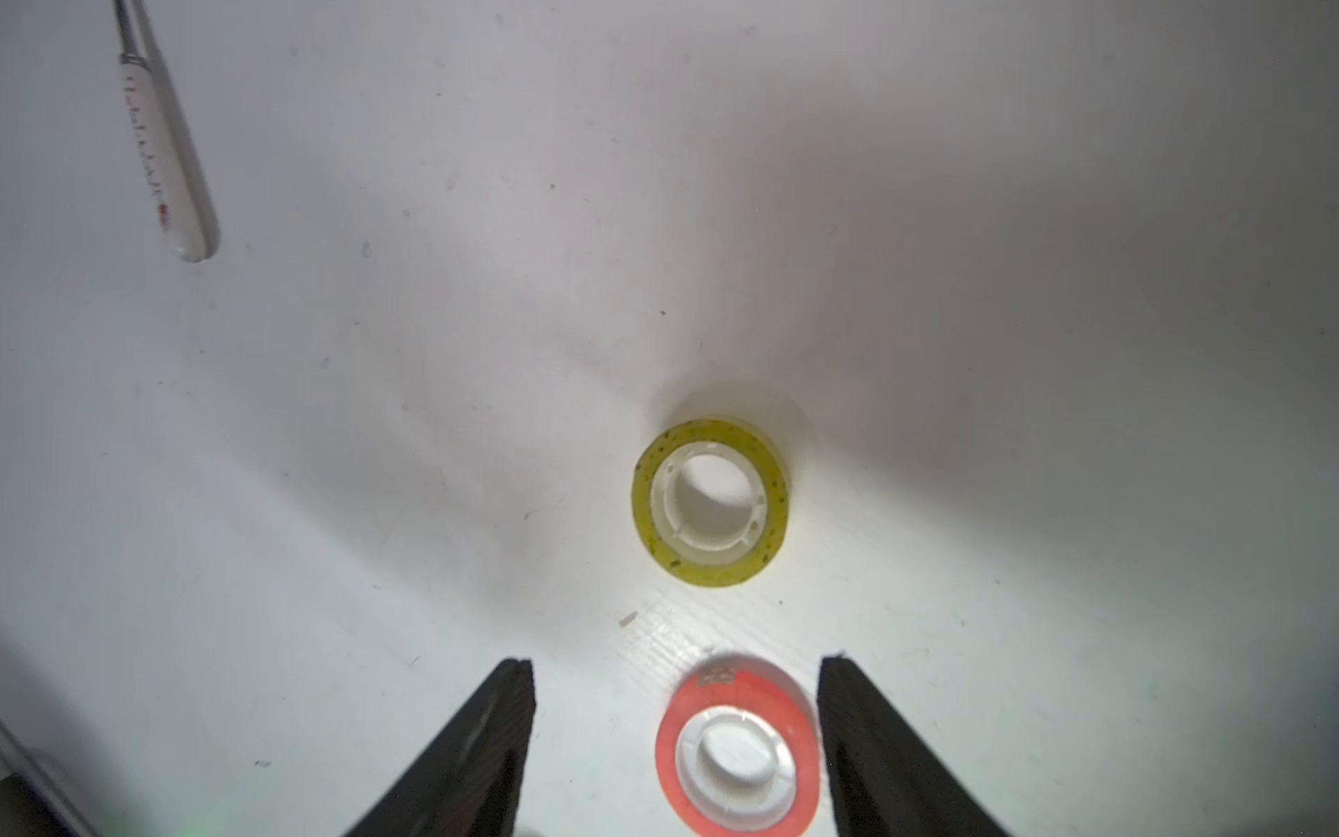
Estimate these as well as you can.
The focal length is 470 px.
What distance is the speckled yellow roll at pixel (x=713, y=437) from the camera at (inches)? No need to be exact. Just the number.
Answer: 5
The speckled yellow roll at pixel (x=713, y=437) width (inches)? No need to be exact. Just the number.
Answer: 2
